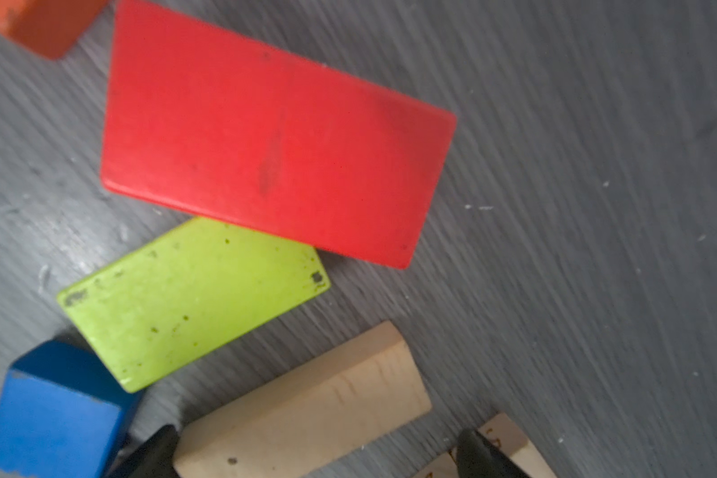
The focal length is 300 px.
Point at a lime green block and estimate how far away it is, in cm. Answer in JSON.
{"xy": [217, 276], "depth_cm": 7.4}
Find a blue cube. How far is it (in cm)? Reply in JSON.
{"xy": [65, 415], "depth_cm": 7.9}
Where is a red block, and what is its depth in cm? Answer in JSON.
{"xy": [297, 146], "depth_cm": 5.6}
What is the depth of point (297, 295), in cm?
7.7
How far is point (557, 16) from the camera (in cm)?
7.8
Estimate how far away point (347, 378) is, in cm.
8.5
